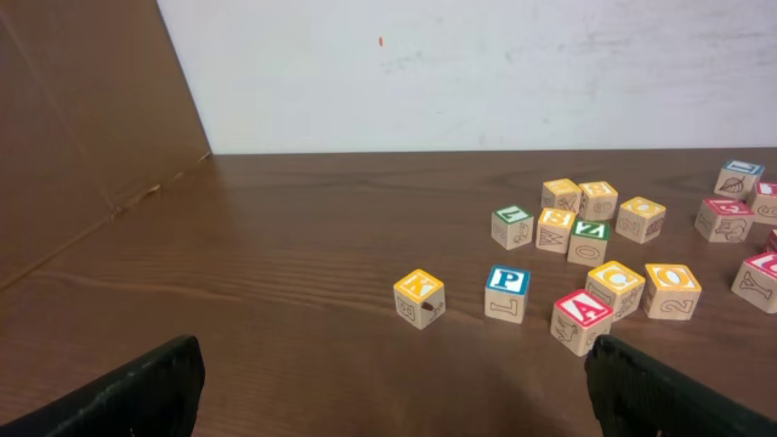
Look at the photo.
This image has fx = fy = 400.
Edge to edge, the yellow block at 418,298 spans 43 mm.
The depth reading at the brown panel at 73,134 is 487 mm.
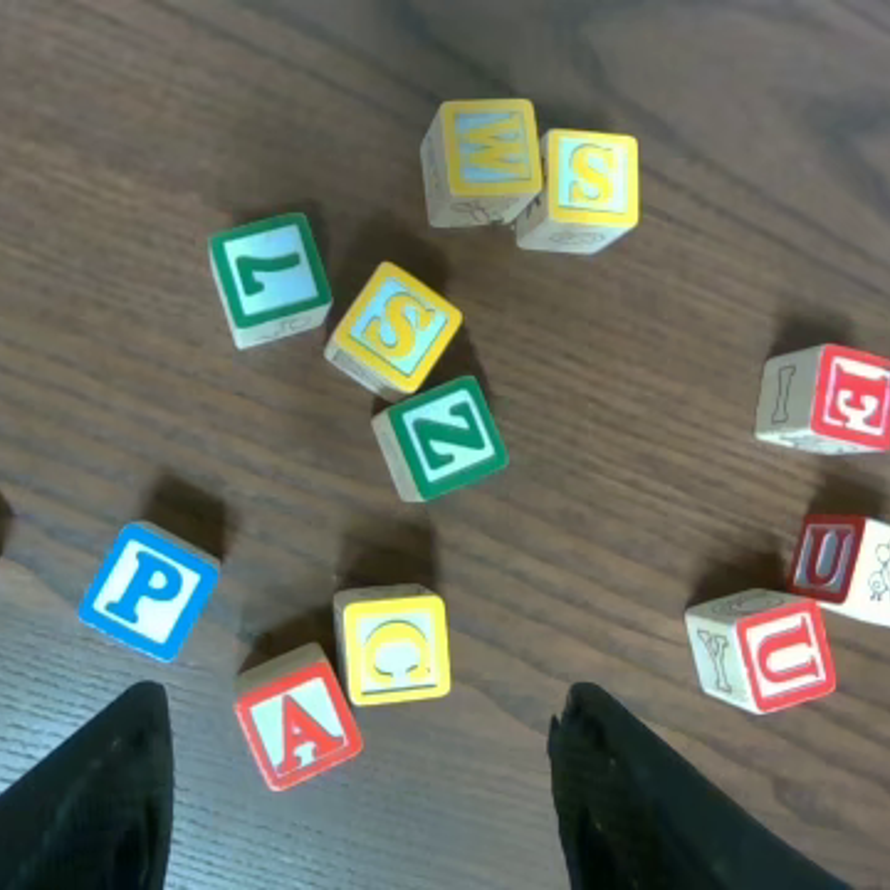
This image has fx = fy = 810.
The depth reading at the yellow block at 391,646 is 233 mm.
